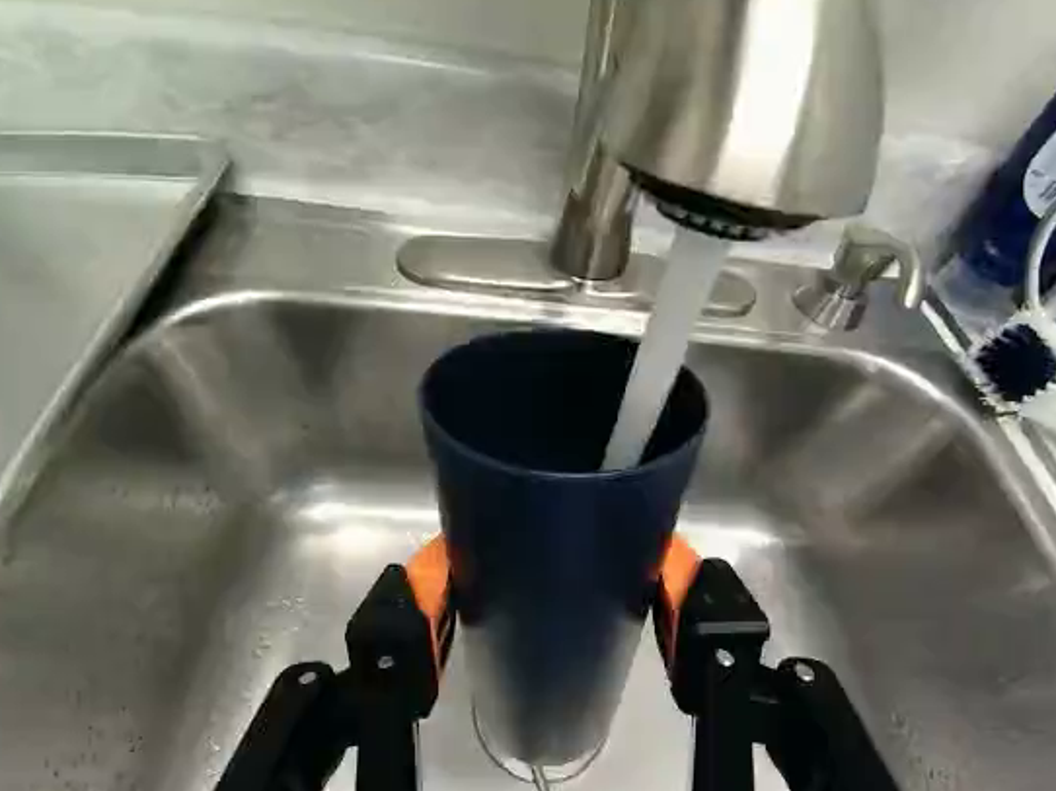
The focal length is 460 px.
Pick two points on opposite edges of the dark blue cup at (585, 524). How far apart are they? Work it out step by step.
Actual size ~ 13.8 cm
Edge pixels: (550, 332), (617, 700)
Apparent size = sqrt((617 - 550)**2 + (700 - 332)**2) = 374 px
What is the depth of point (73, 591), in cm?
21.4
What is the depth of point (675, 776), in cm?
35.5
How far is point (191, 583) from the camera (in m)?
0.30
